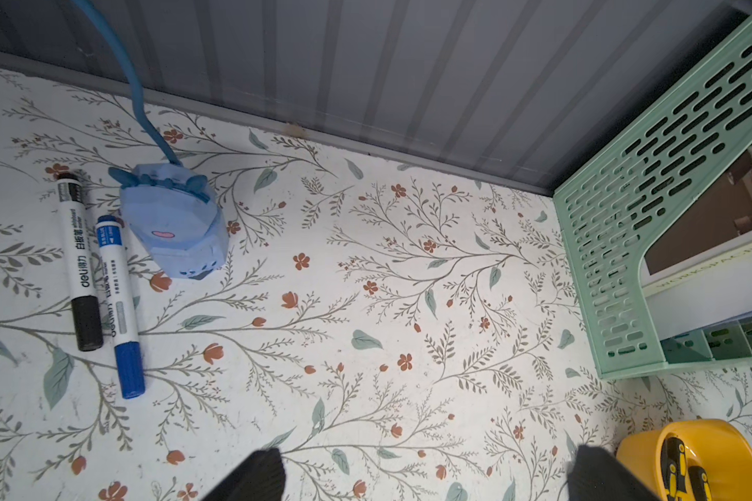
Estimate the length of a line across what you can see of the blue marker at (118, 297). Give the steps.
Real size ≈ 14.0 cm
Opposite edges: (106, 216), (133, 397)
Apparent size = √((133 − 106)² + (397 − 216)²) = 183 px
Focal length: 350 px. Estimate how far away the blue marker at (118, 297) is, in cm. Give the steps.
Depth = focal length × real size ÷ apparent size = 350 × 14.0 ÷ 183 = 26.8 cm
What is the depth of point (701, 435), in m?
0.407
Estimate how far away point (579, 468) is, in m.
0.093
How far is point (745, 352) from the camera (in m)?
0.421
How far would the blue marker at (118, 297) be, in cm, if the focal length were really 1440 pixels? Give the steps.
Depth = focal length × real size ÷ apparent size = 1440 × 14.0 ÷ 183 = 110.2 cm
